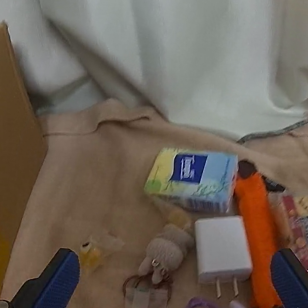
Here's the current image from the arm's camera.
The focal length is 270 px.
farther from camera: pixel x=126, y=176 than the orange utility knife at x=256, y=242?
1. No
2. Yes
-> 2. Yes
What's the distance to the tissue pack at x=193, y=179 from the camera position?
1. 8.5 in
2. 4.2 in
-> 1. 8.5 in
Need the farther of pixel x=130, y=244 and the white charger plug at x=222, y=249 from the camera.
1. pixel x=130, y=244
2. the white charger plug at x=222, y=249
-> 1. pixel x=130, y=244
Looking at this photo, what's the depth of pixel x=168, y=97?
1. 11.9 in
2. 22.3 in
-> 1. 11.9 in
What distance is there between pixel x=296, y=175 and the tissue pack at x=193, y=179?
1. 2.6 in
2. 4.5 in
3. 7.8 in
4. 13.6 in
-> 2. 4.5 in
